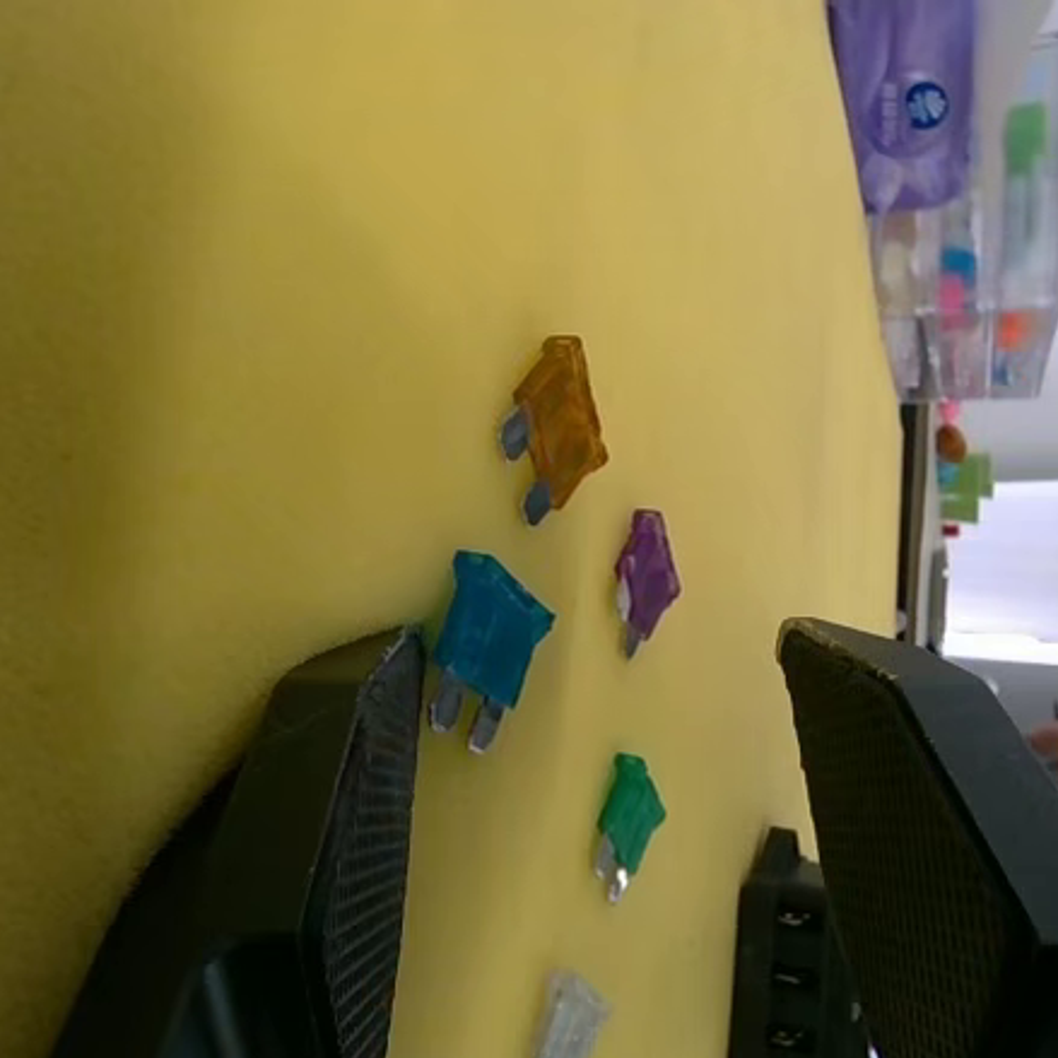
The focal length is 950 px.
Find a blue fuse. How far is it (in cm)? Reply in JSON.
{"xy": [492, 632], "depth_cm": 10.4}
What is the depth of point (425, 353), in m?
0.095
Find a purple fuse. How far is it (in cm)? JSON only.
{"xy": [647, 572], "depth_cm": 15.2}
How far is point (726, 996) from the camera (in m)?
0.229
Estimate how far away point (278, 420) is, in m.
0.075
